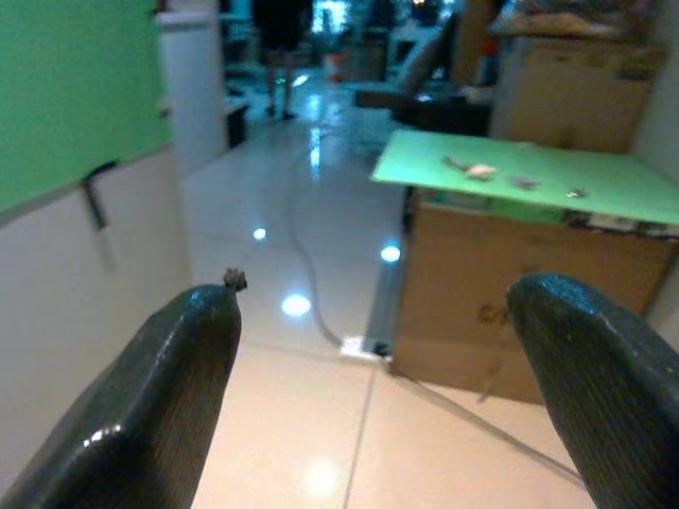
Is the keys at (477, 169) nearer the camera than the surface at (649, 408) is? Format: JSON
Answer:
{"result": false}
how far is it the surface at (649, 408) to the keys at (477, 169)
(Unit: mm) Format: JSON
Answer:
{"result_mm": 819}
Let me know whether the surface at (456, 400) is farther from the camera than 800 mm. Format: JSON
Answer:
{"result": true}
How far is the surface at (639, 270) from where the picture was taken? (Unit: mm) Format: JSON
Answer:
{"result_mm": 885}
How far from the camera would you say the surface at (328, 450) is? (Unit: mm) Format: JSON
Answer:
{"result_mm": 949}
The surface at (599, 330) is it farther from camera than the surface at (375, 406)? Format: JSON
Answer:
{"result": false}
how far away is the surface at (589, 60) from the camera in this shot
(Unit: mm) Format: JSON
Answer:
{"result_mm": 1059}
